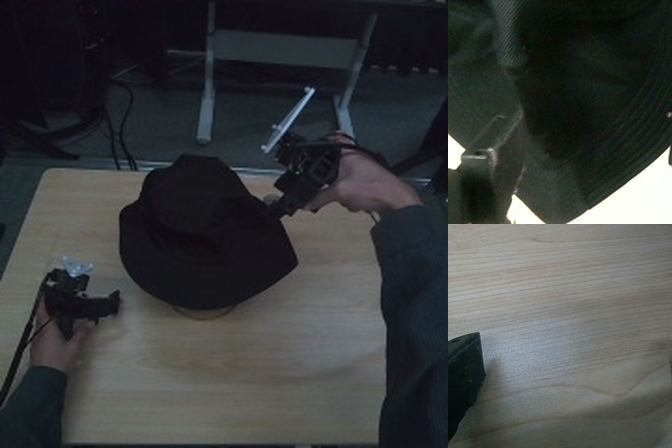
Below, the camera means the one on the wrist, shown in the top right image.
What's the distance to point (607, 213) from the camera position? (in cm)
34.3 cm.
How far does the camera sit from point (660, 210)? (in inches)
13.4 in.
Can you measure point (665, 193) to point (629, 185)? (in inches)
2.0 in.
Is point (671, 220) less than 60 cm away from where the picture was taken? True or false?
True.
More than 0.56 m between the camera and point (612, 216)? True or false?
False.
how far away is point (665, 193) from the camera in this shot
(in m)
0.343 m.
